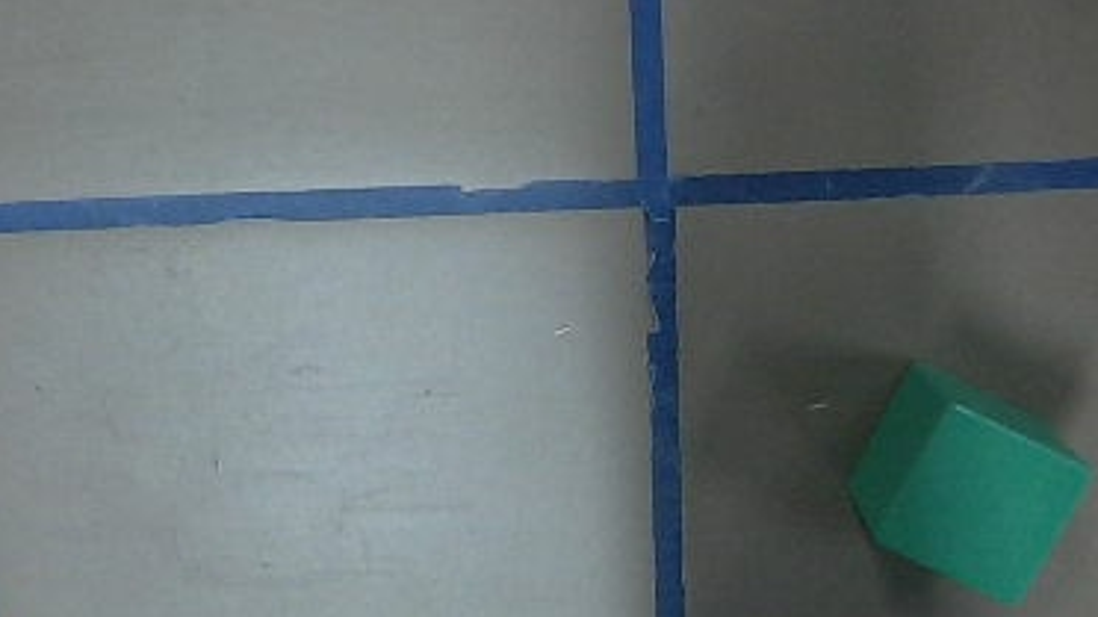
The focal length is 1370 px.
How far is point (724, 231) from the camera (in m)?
0.444
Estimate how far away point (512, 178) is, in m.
0.442
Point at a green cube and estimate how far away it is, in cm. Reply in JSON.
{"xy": [963, 485], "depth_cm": 40.8}
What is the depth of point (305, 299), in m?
0.450
